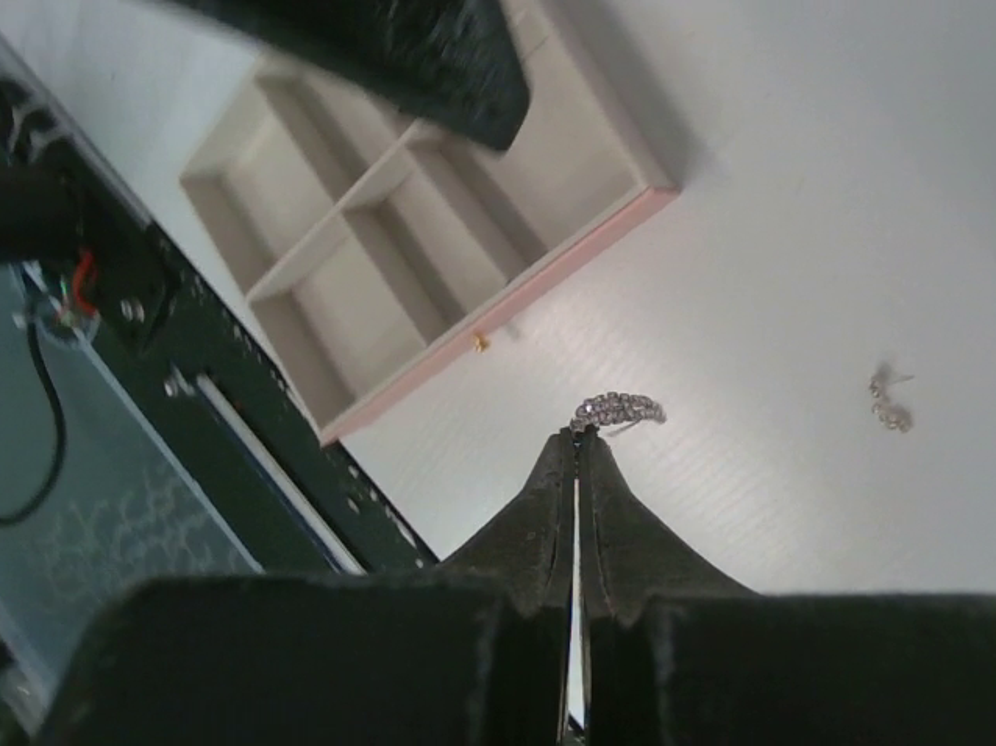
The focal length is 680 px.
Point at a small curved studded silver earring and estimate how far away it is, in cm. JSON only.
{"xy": [893, 414], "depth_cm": 25.4}
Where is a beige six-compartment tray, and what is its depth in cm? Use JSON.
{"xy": [392, 233], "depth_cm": 33.1}
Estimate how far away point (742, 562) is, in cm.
29.4
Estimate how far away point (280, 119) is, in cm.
31.7
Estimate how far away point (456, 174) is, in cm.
30.6
